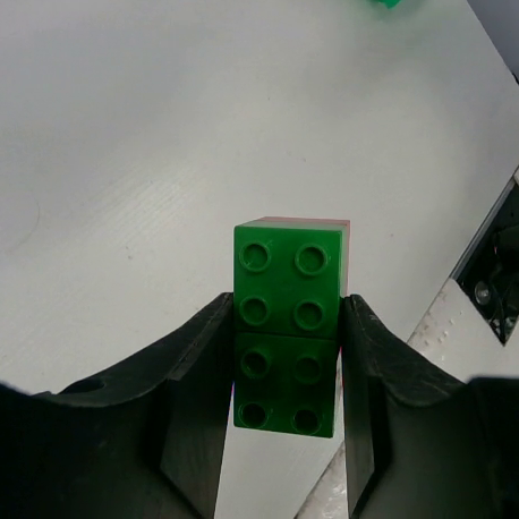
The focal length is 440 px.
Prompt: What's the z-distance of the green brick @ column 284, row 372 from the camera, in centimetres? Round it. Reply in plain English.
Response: 13 cm, roughly.

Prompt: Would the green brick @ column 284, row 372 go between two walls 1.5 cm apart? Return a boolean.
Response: False

